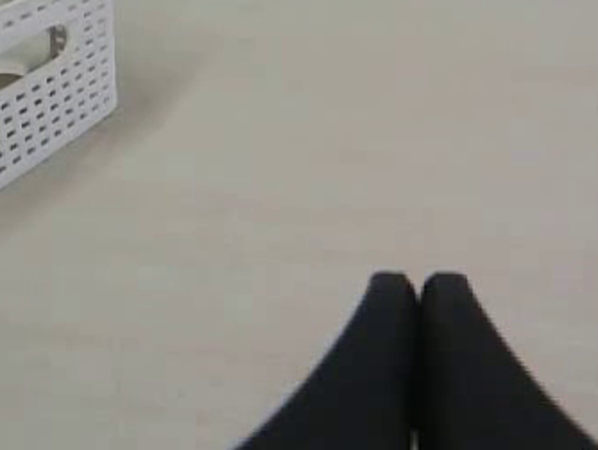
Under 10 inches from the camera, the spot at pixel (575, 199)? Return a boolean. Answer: false
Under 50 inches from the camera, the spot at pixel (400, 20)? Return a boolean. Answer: true
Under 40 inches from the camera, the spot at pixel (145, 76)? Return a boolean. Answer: true
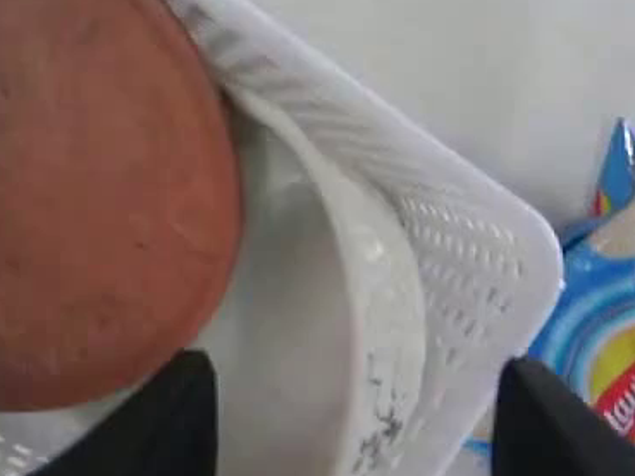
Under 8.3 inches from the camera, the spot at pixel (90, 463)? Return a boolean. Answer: true
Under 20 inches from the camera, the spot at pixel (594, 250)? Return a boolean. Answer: true
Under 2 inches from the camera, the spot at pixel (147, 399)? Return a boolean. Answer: false
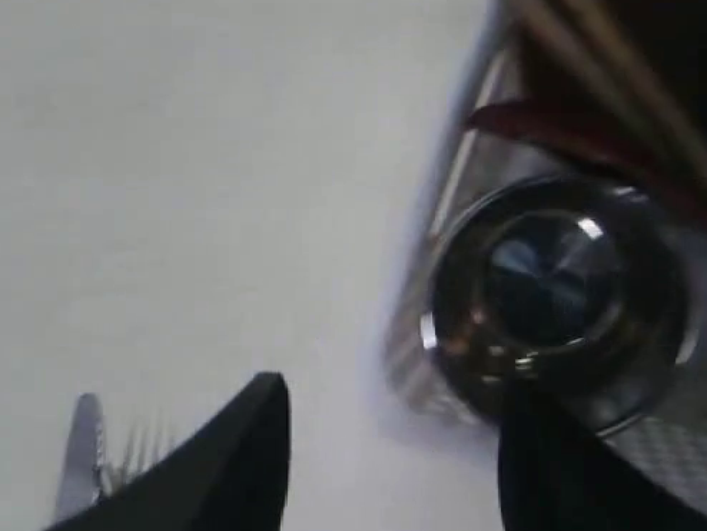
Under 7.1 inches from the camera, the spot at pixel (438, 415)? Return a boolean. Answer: false
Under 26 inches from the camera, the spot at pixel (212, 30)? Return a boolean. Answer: true
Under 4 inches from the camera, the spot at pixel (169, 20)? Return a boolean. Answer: false
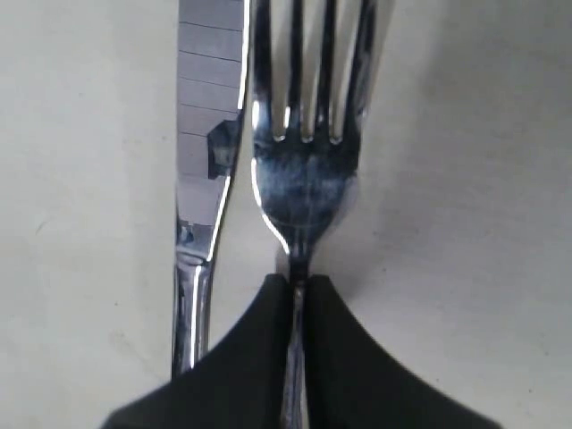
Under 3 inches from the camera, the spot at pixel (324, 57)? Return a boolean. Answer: false
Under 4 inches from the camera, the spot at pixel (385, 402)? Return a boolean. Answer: true
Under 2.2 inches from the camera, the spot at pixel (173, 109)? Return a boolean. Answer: false
